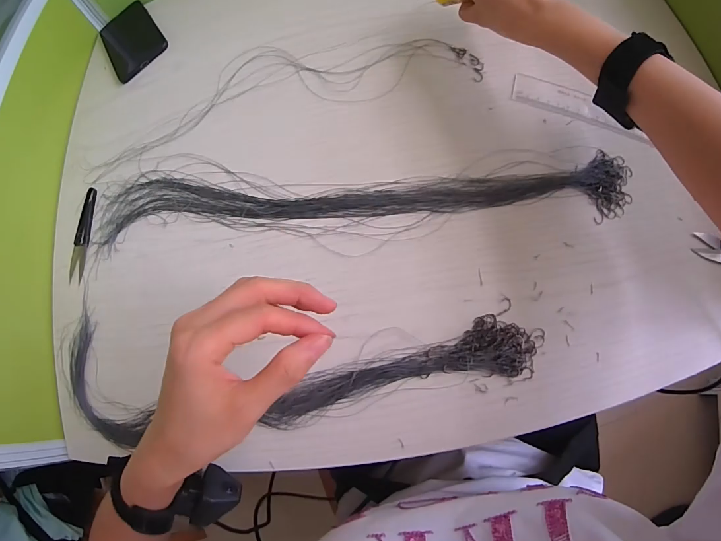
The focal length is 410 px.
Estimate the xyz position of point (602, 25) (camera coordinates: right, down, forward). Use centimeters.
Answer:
(15.9, -16.2, 19.8)

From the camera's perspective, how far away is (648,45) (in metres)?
0.183

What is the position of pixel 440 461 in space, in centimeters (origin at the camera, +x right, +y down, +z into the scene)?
(8.4, 20.7, 39.9)

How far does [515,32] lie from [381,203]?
6.94 inches

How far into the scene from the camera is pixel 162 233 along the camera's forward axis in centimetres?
35.3

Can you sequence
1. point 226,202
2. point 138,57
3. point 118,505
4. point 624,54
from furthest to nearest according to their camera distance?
point 138,57, point 226,202, point 118,505, point 624,54

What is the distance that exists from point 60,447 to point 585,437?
25.14 inches

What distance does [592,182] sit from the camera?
0.976ft

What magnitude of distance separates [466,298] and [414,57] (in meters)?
0.235

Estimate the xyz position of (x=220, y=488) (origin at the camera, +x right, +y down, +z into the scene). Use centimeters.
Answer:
(-10.6, 16.3, 25.9)

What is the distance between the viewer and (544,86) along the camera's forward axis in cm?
32.6

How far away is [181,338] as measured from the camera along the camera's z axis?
0.189m

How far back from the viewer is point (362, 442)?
0.955 feet

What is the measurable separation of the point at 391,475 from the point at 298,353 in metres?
0.277

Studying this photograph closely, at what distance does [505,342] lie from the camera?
284 mm

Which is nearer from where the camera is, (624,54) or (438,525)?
(624,54)

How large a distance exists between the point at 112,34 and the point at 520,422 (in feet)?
2.246

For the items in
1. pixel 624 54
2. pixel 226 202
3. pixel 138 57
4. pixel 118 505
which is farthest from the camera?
pixel 138 57

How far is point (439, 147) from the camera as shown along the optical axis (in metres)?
0.330

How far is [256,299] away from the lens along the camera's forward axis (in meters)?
0.222

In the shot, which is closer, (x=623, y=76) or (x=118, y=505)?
(x=623, y=76)

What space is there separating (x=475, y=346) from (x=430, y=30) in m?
0.307
